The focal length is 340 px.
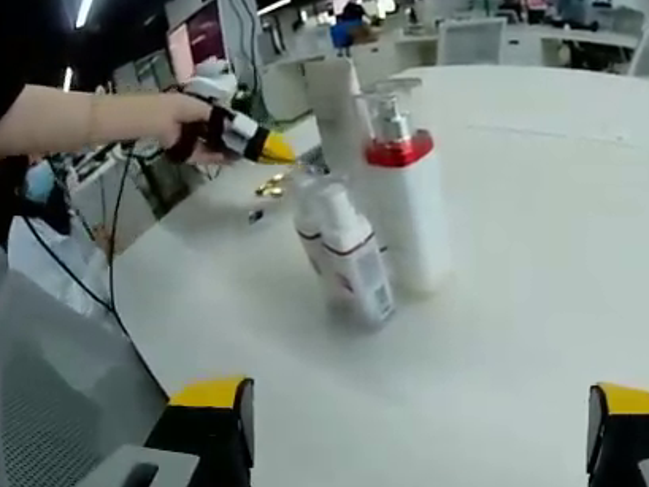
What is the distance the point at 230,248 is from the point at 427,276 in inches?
10.50

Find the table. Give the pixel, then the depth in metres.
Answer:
(641, 248), 0.201 metres

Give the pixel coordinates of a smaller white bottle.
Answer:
(340, 251)

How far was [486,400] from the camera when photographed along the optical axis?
0.17 metres

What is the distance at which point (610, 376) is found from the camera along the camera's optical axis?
5.65 inches

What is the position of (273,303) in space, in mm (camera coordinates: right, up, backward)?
(-50, -57, -313)

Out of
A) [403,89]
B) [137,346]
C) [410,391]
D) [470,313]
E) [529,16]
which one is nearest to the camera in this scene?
[403,89]

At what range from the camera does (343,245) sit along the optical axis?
0.21 metres

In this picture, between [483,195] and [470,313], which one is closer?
[470,313]

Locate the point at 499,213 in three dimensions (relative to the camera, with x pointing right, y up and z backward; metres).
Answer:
(0.177, 0.031, -0.308)

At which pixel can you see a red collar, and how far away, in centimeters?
(400, 151), 19.2 centimeters

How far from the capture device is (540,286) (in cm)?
22.3

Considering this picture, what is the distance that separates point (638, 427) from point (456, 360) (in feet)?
0.53

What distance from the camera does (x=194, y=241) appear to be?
476mm

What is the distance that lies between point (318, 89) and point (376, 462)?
248 millimetres

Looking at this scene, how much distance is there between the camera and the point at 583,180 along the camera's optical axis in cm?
30.3

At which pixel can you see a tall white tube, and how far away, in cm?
[340,105], 20.9 cm

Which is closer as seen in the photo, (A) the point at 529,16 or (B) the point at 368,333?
(B) the point at 368,333

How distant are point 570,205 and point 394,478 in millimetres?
308

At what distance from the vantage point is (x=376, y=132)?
200 millimetres

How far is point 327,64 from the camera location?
0.662 ft
